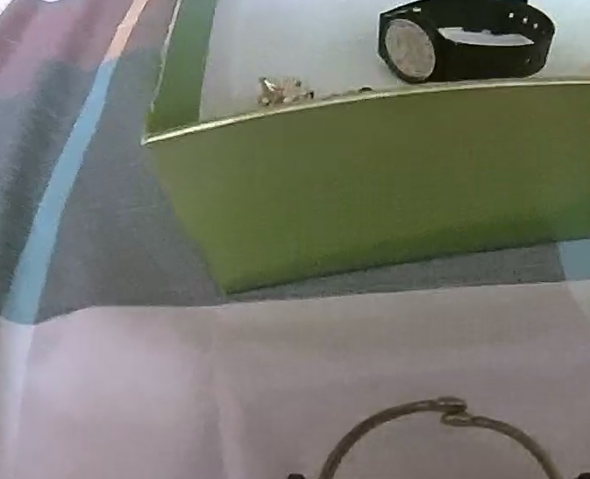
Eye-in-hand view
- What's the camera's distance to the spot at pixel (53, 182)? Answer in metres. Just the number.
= 0.230
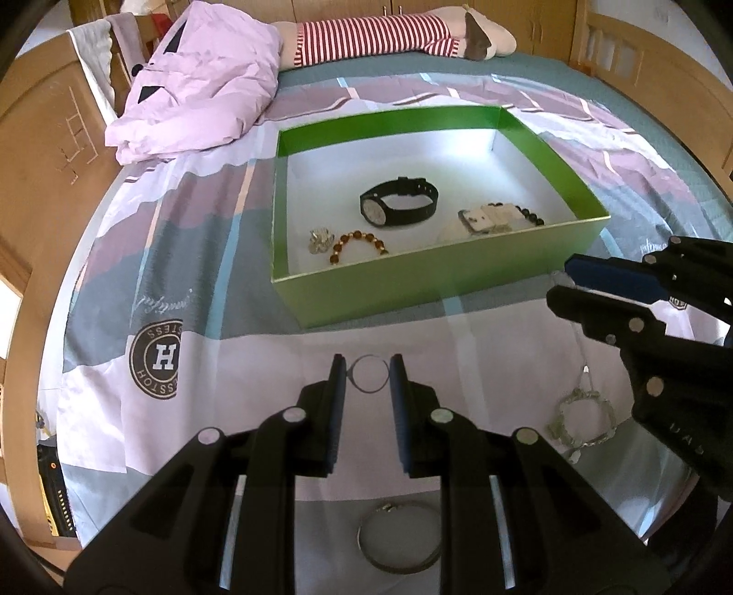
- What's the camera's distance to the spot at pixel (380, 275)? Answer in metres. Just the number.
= 0.175
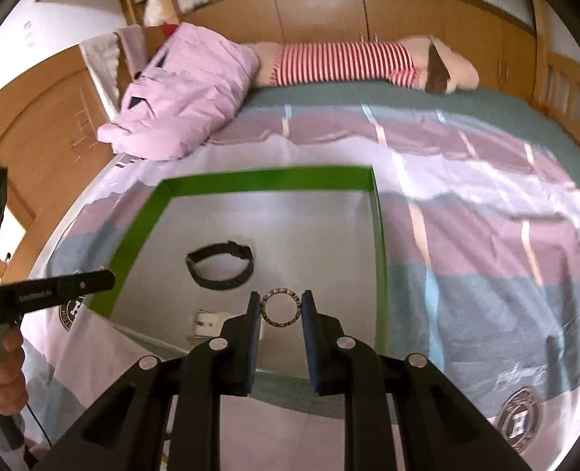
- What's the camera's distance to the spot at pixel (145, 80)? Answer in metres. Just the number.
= 0.472
